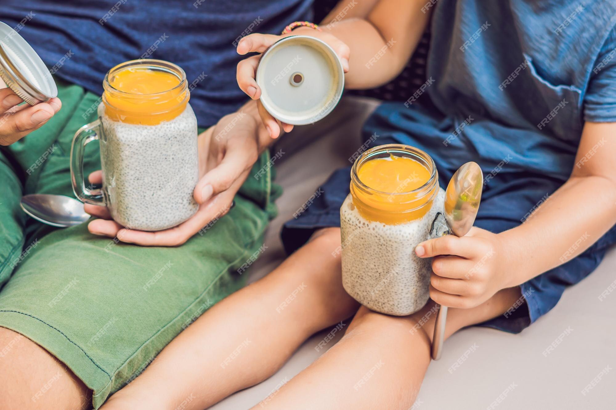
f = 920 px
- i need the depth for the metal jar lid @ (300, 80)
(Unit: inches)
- 30.0 inches
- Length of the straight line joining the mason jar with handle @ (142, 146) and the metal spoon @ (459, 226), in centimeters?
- 25.3 centimeters
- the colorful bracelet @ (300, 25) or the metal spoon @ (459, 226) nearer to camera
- The metal spoon
